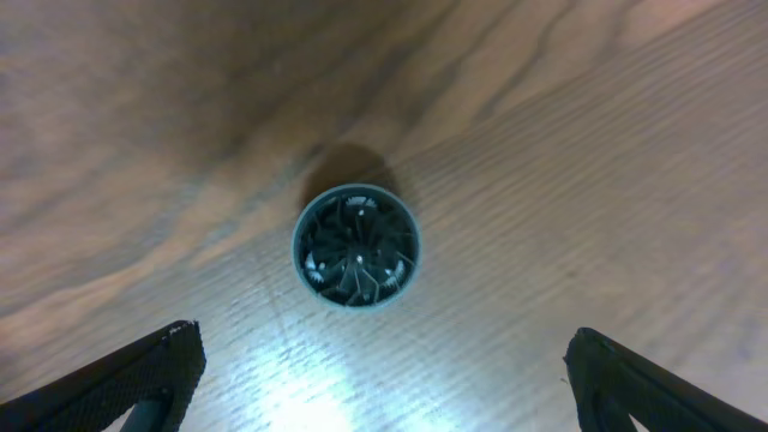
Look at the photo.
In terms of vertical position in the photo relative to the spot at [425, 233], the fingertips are further down.
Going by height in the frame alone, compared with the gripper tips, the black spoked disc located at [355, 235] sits higher.
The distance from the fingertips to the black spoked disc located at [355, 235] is 61 mm.
